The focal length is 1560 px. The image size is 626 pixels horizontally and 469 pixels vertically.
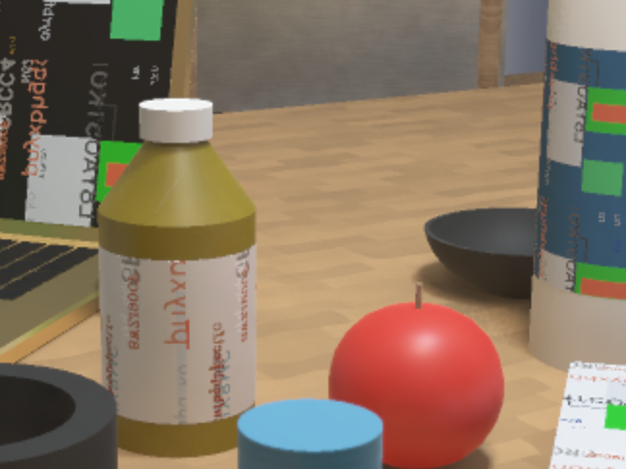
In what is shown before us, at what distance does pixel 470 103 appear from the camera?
59.82 inches

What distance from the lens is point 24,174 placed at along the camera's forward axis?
3.109 ft

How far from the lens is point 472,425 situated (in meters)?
0.606

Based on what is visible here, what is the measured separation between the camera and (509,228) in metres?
0.937

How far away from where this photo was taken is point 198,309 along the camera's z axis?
0.623 metres

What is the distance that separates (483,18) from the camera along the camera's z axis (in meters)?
1.930

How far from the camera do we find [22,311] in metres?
0.793

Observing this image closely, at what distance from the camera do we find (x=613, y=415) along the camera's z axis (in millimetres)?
633
